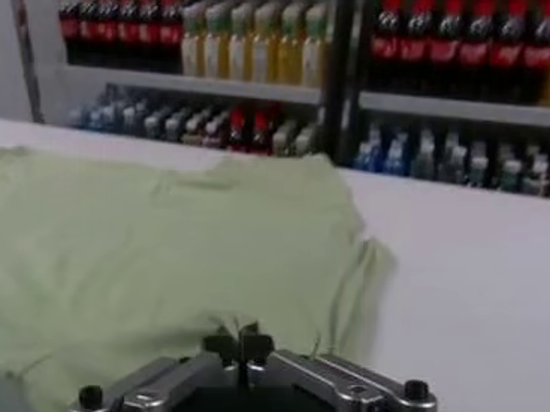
- between point (351, 320) and point (78, 57) which is further from camera
Reply in plain English.
- Point (78, 57) lies farther out.
- Tell me if point (444, 333) is nearer to the camera than 200 millimeters. True or false?
- false
- Estimate the distance from the camera to point (292, 142). Reply in plain English.
- Roughly 1535 millimeters.
- Please tell me the depth of point (65, 9) as seen from the camera. Reply in plain English.
- Around 1516 millimeters.
- In the actual world, point (351, 320) is how far from point (79, 205)? Reply in plain English.
- Somewhere around 365 millimeters.
- Estimate how far from the lens point (79, 205) is. Reply in plain English.
- 602 millimeters from the camera.
- Can you tell how far point (100, 214) is from the camera? Reply in plain English.
- Around 585 millimeters.
- Compute the norm of the vector from point (292, 142) to point (100, 214). Reply in plain English.
- approx 1005 millimeters
